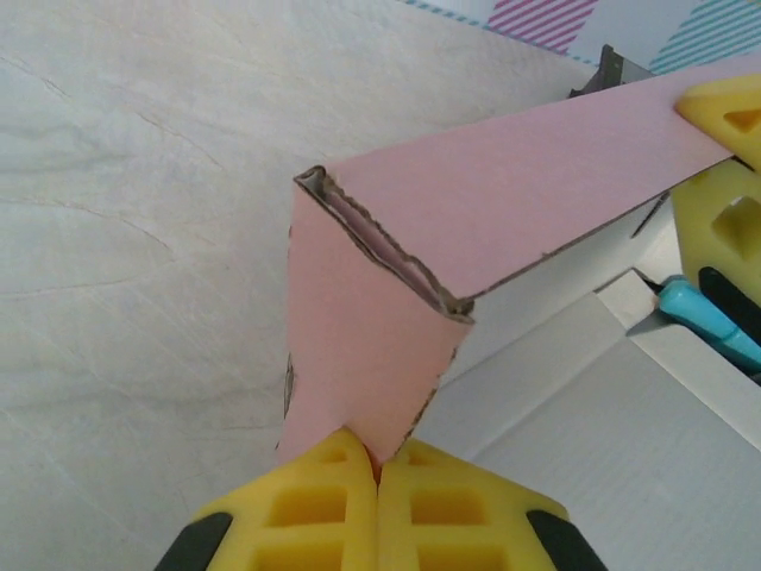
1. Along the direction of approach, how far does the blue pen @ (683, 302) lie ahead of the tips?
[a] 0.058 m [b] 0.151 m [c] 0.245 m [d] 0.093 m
[b] 0.151 m
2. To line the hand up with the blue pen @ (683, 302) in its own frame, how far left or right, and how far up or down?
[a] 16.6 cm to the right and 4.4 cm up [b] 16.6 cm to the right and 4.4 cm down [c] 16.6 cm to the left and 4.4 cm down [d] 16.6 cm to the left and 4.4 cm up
[b] 16.6 cm to the right and 4.4 cm down
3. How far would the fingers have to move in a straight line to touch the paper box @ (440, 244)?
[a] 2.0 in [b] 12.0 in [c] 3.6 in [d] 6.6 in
[a] 2.0 in
